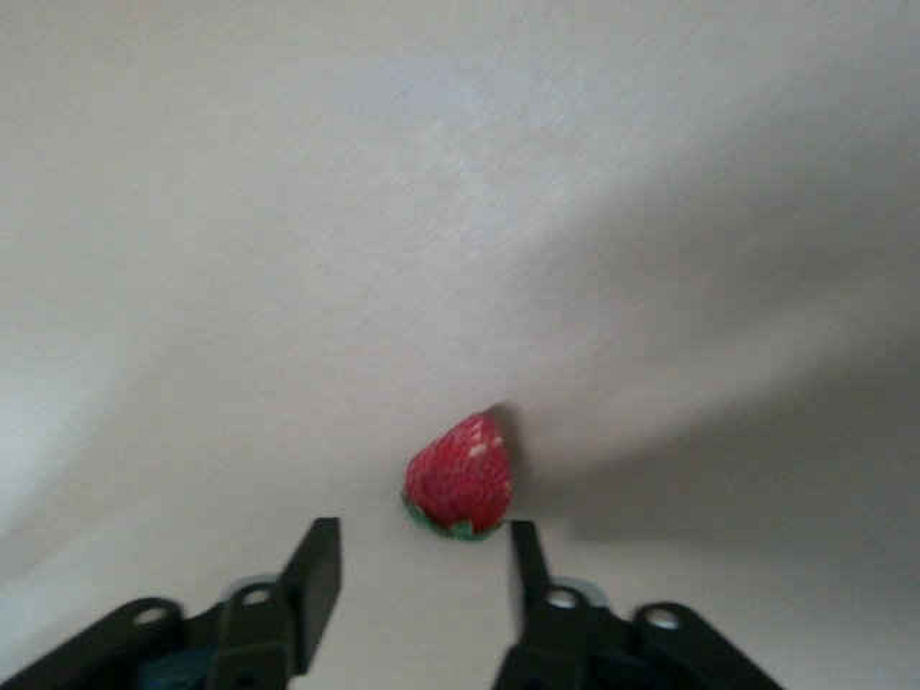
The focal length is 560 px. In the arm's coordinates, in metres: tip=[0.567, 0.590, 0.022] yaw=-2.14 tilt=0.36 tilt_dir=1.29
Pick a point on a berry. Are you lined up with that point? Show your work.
Berry: at (460, 477)
Going straight down, the gripper lands at: (440, 531)
Gap right in the picture ~ 0.006 m
Gap up in the picture ~ 0.020 m
Picture right, in the arm's axes = (cos(yaw), sin(yaw)) = (cos(-2.14), sin(-2.14)) = (-0.539, -0.842)
Picture up, in the arm's axes = (-sin(yaw), cos(yaw)) = (0.842, -0.539)
Move = gap right * picture right + gap up * picture up = 0.006 * (-0.539, -0.842) + 0.020 * (0.842, -0.539) = (0.014, -0.016) m
Target = tip + move = (0.567, 0.590) + (0.014, -0.016) = (0.581, 0.574) m
Distance to move = sqrt(0.014**2 + (-0.016)**2) = 0.021 m
Lined up (within 0.02 m)? 0.021 >= 0.02, so no
